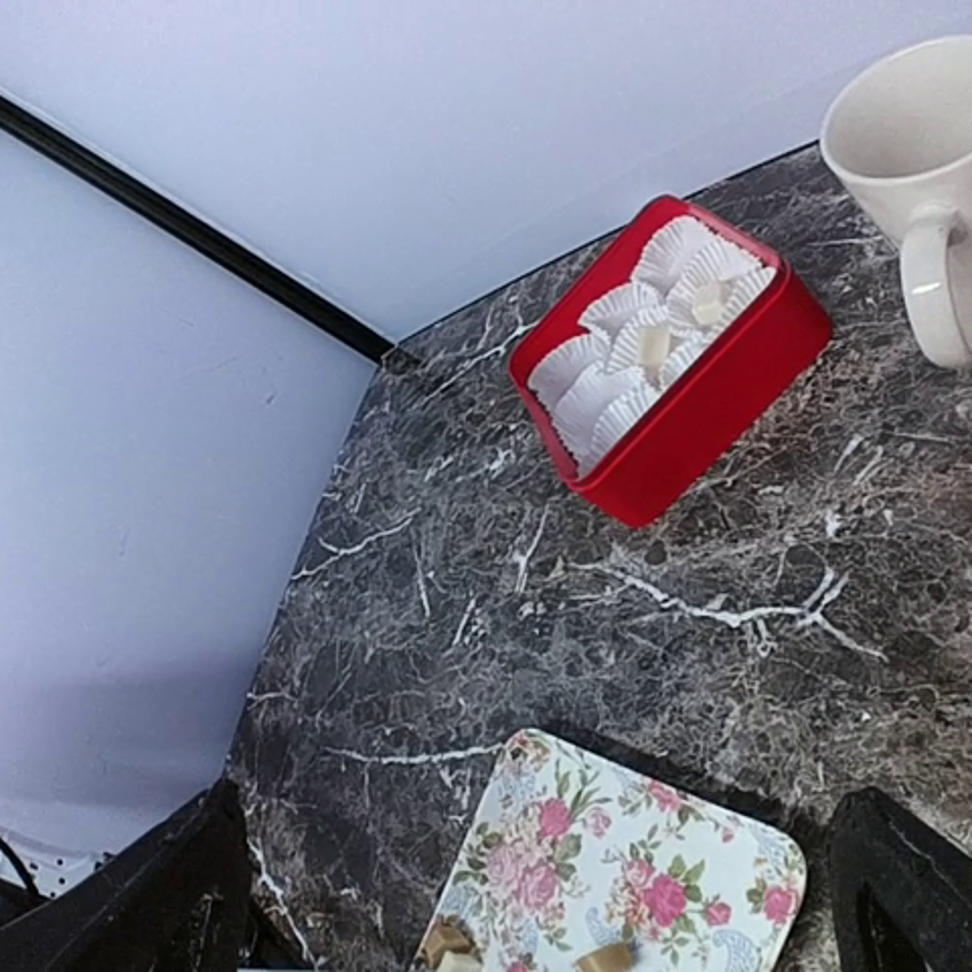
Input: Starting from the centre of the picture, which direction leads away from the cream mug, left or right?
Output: left
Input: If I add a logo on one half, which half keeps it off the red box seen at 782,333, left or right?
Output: left
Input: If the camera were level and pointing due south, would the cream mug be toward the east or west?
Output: west
